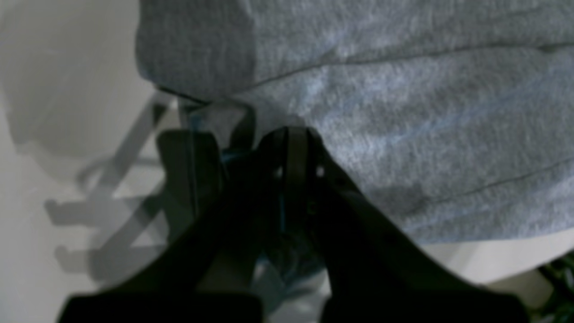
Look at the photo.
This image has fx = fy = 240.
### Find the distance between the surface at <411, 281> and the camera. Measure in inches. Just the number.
2.0

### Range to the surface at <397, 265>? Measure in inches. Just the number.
2.2

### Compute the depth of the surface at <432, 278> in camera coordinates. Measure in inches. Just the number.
2.1

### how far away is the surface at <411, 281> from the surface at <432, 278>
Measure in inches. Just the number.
0.2

